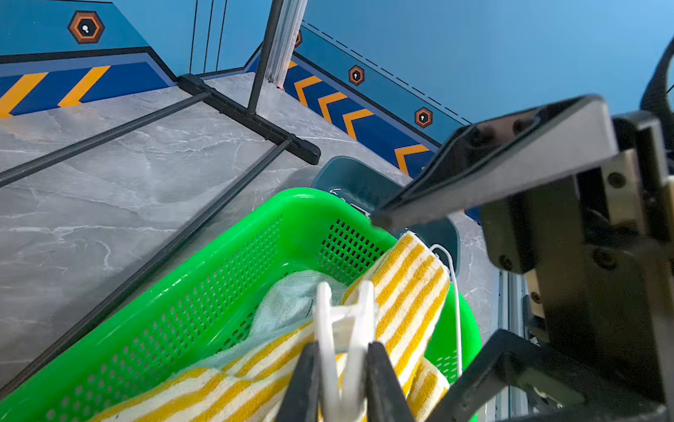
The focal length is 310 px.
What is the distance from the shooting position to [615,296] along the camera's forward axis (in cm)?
11.6

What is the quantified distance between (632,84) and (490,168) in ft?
2.29

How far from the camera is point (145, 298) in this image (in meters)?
0.24

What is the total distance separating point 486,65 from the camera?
2.089 feet

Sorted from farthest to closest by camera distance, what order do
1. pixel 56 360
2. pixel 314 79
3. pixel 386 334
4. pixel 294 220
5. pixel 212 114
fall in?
pixel 314 79 > pixel 212 114 > pixel 294 220 > pixel 386 334 > pixel 56 360

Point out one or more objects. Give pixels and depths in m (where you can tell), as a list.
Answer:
- pale blue-green towel (289, 303): 0.358 m
- white plastic clothespin (345, 334)

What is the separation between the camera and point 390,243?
0.39 m

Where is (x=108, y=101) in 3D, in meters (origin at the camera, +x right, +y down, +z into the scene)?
(-0.374, -0.171, 0.513)

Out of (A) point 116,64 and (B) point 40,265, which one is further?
(A) point 116,64

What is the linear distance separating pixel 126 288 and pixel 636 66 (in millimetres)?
841

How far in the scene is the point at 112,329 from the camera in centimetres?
21.7

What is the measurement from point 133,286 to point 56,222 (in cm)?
11.6

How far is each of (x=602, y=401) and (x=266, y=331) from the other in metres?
0.29

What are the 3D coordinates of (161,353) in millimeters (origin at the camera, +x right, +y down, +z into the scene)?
(-142, 106, 268)

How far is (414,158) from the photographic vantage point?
80.3cm

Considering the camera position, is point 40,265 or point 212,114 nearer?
point 40,265

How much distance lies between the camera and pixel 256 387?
0.26m

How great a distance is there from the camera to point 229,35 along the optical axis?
67.0 centimetres
